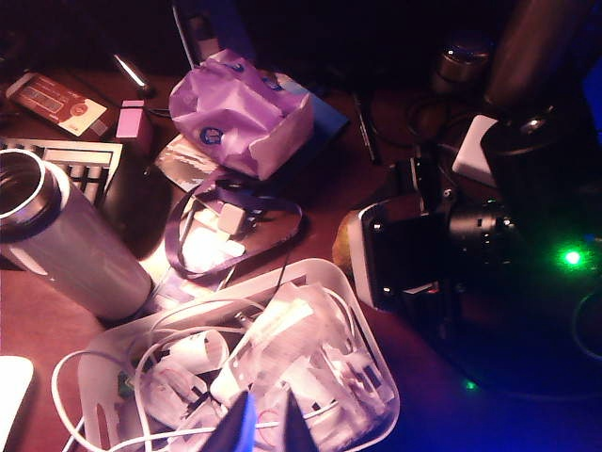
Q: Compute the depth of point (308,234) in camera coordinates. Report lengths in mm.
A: 474 mm
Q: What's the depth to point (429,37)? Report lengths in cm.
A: 58.2 cm
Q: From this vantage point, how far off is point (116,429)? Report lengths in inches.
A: 13.4 in
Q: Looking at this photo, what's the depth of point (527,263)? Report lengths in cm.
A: 29.1 cm
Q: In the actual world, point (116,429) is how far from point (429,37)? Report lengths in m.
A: 0.577 m
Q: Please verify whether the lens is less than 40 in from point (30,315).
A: Yep
